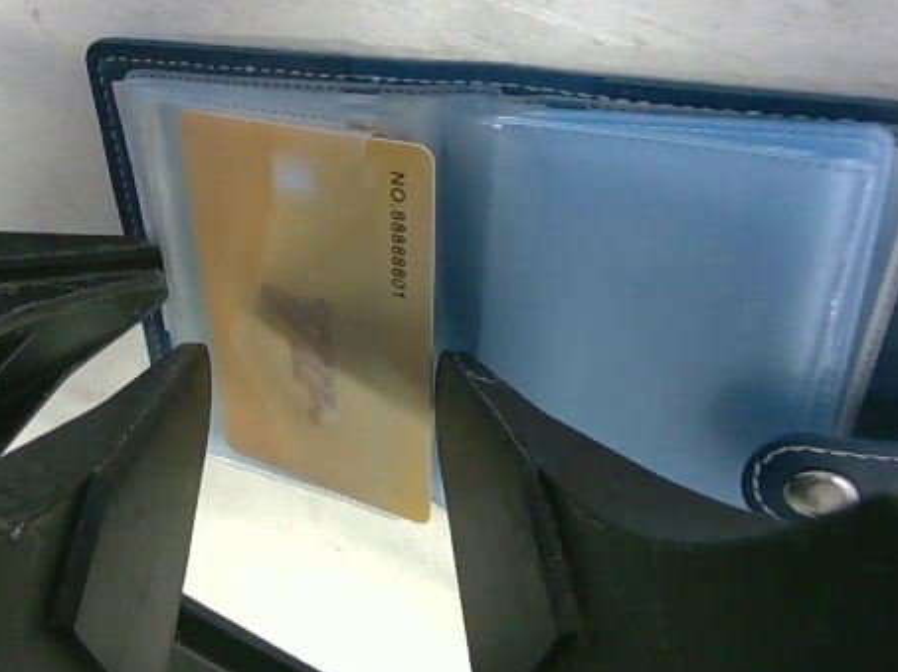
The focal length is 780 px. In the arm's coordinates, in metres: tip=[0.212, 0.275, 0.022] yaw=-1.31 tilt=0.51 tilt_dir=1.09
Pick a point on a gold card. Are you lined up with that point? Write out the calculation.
Gold card: at (311, 218)
Where the gripper would land: (337, 338)
Gap right in the picture ≈ -0.006 m
Gap up in the picture ≈ 0.025 m
Picture right, in the arm's axes = (cos(yaw), sin(yaw)) = (cos(-1.31), sin(-1.31)) = (0.258, -0.966)
Picture up, in the arm's axes = (-sin(yaw), cos(yaw)) = (0.966, 0.258)
Move = gap right × picture right + gap up × picture up = -0.006 × (0.258, -0.966) + 0.025 × (0.966, 0.258) = (0.023, 0.012) m
Target = tip + move = (0.212, 0.275) + (0.023, 0.012) = (0.235, 0.287) m
Distance to move = √(0.023² + 0.012²) = 0.026 m
Lined up (within 0.02 m)? 0.026 ≥ 0.02, so no
